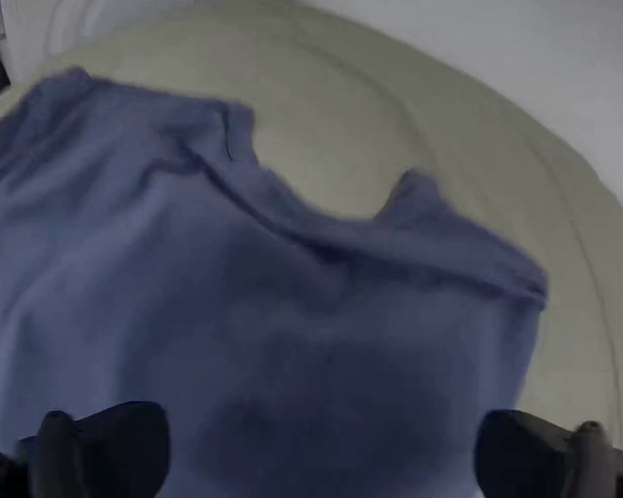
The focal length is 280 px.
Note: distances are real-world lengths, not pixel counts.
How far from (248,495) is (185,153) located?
0.638ft

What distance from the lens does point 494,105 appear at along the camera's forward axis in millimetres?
432

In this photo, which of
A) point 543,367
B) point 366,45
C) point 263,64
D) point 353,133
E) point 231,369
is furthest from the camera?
point 366,45

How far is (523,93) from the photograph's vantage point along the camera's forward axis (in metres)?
0.567

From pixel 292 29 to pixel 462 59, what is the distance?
515 millimetres

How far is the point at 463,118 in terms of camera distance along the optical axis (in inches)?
12.24

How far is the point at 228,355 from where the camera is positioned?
0.366ft

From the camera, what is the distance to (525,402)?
4.78 inches

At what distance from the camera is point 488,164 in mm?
254

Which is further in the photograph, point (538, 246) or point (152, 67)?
point (152, 67)

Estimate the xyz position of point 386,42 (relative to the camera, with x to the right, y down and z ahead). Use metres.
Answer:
(0.145, -0.426, 0.472)

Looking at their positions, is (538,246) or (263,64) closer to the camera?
(538,246)

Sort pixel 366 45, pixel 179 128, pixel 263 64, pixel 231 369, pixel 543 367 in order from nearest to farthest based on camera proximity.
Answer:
pixel 231 369, pixel 543 367, pixel 179 128, pixel 263 64, pixel 366 45

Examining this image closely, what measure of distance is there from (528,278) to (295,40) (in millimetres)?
399

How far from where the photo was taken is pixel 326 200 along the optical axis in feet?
0.551

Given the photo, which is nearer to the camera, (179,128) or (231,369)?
(231,369)

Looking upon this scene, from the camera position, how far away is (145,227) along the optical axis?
13.3cm

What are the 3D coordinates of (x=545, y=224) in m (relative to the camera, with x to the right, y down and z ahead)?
(0.239, -0.032, 0.227)

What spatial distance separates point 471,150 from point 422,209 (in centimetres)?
14.3

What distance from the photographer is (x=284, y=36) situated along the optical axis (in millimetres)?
334

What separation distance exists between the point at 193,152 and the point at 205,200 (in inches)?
1.84

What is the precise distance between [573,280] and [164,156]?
14.14 inches

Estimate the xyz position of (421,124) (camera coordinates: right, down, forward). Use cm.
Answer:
(10.8, -12.8, 25.7)
